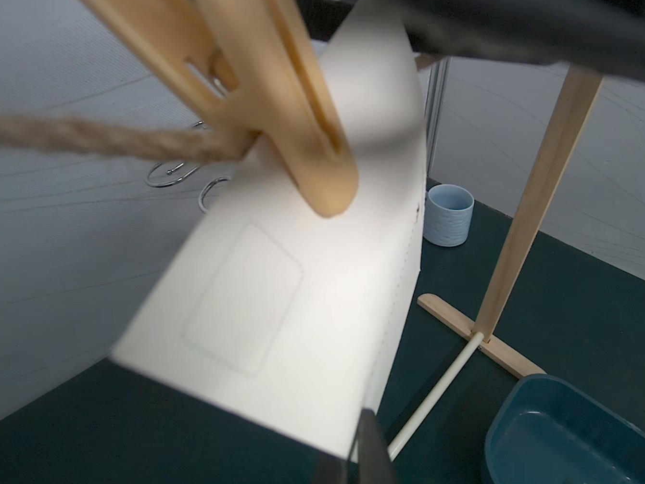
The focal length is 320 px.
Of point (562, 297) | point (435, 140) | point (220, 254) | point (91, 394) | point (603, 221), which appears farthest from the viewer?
point (435, 140)

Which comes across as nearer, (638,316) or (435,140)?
(638,316)

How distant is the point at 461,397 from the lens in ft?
1.391

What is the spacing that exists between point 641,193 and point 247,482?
0.783 m

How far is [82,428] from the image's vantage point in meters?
0.431

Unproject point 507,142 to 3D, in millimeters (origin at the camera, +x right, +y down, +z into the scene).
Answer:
(427, -214, 710)

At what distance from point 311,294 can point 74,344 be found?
0.517 meters

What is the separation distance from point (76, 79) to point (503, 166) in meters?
0.780

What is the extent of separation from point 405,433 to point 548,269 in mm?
419

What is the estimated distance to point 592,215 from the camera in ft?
2.057

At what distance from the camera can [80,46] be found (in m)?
0.335

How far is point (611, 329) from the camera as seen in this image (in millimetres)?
478

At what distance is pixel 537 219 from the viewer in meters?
0.332

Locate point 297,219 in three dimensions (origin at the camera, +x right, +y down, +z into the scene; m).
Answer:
(-0.005, -0.005, 0.074)

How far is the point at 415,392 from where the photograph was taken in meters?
0.437

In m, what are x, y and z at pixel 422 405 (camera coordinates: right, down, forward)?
(0.131, 0.199, 0.405)

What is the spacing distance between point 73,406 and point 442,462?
47.7cm

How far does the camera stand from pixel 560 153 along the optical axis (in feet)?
0.946

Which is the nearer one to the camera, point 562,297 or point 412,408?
point 412,408

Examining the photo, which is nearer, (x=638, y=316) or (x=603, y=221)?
(x=638, y=316)

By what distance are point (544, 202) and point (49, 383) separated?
2.112 feet

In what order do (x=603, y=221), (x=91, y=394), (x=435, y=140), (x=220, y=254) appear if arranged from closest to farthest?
(x=220, y=254) → (x=91, y=394) → (x=603, y=221) → (x=435, y=140)

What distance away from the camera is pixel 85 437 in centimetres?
42.4
